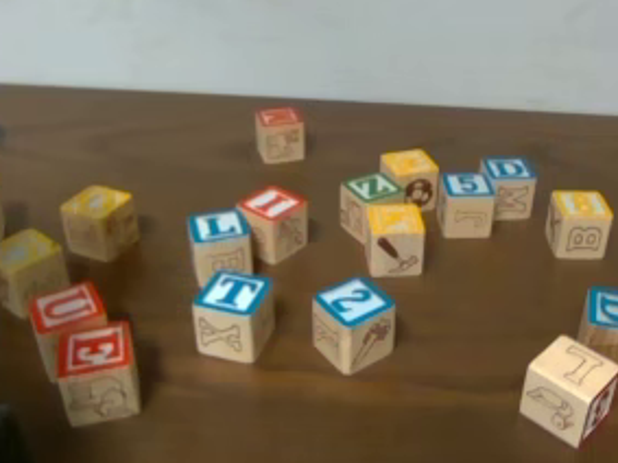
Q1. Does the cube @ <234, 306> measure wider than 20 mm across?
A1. Yes

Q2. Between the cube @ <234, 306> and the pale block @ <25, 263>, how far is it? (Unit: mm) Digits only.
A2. 114

